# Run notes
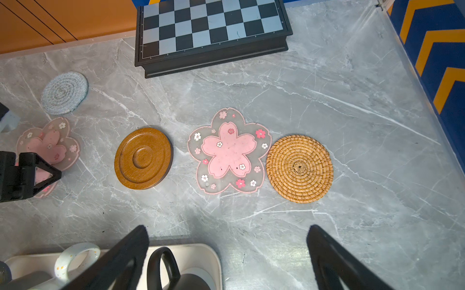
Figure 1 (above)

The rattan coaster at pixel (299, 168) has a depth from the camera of 10.8 inches.
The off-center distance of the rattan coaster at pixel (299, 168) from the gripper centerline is 4.9 inches right.
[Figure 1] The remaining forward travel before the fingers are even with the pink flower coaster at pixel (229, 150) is 7.8 inches.
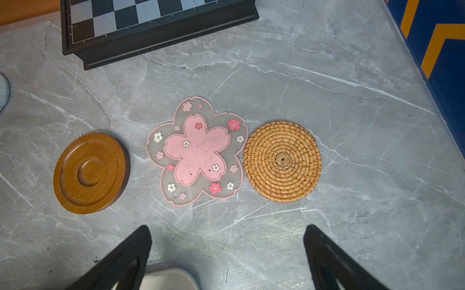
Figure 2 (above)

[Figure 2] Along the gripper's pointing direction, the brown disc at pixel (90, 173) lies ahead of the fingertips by 5.4 inches.
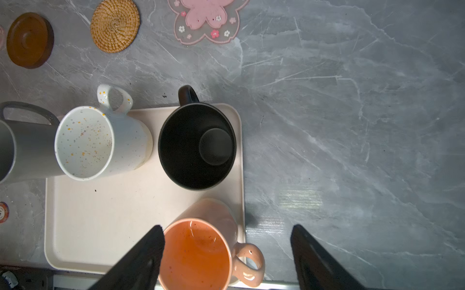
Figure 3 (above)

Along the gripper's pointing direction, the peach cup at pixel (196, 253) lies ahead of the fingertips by 3.4 inches.
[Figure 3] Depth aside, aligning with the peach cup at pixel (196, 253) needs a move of 1.7 inches left and 6.6 inches down.
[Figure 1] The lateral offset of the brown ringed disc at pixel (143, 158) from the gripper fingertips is 6.1 inches left.
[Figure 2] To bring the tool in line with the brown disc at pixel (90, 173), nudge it left.
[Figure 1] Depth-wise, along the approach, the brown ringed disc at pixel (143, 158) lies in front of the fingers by 7.9 inches.
